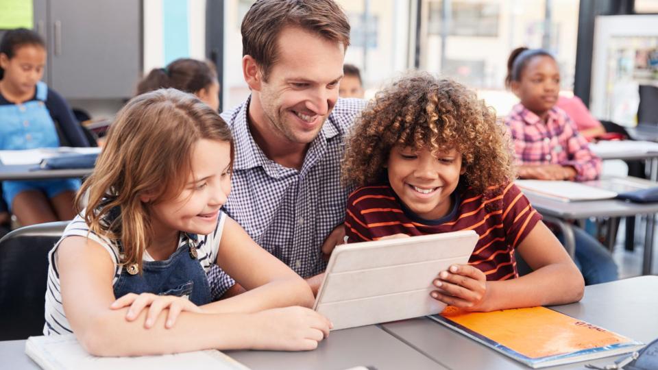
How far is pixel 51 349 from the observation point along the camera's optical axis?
1.07 meters

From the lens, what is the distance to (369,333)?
122cm

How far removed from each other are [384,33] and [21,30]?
3.43 metres

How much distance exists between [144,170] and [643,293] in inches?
39.4

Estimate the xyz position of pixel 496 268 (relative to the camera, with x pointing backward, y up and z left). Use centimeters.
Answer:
(-161, -18, -37)

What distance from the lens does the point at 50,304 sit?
1.33 m

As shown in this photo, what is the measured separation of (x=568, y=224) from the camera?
8.43 feet

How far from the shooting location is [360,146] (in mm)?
1647

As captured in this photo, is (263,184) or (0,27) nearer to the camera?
(263,184)

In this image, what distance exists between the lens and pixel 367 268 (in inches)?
46.2

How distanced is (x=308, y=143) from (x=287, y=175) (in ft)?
0.30

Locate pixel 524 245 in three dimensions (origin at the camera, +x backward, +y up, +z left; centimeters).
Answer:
(-155, -13, -41)

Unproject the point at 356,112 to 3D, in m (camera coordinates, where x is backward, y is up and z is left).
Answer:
(-1.90, 0.19, -0.07)

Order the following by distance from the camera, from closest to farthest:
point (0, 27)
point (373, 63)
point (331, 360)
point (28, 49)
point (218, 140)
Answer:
point (331, 360) < point (218, 140) < point (28, 49) < point (0, 27) < point (373, 63)

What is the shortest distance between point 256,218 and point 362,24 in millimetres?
5033

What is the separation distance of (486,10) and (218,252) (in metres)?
5.73

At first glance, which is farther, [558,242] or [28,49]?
[28,49]

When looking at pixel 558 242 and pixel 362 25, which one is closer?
pixel 558 242

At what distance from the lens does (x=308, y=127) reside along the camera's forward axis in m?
1.63

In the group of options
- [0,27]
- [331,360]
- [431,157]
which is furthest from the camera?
[0,27]

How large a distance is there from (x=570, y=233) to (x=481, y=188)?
108cm

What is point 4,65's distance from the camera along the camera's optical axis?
146 inches

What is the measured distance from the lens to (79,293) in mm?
1123
